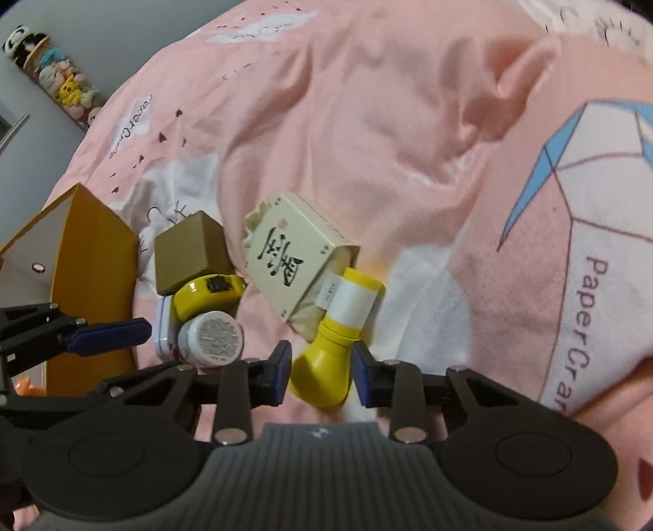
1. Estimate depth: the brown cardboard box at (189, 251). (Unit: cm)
Approximately 23.4 cm.
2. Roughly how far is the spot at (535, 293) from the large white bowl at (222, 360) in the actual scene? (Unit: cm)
No large white bowl in view, so I can't say.
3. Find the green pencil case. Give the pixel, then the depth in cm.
I don't see the green pencil case anywhere in the frame.
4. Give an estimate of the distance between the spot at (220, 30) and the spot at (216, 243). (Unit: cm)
approx 67.5 cm
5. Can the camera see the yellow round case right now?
yes
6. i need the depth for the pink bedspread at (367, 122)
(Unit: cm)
About 19.4 cm.
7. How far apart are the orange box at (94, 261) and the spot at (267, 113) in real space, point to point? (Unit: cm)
Straight line: 21.9 cm.
